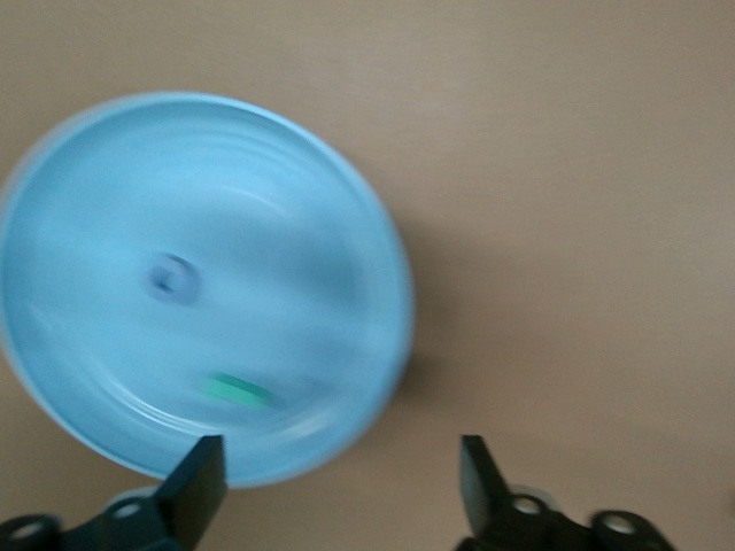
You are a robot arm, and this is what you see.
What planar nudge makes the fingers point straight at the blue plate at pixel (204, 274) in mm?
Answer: left 76, up 59
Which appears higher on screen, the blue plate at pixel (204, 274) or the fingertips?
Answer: the blue plate at pixel (204, 274)
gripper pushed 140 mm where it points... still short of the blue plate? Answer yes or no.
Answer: no
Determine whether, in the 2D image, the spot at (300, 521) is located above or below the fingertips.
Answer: below
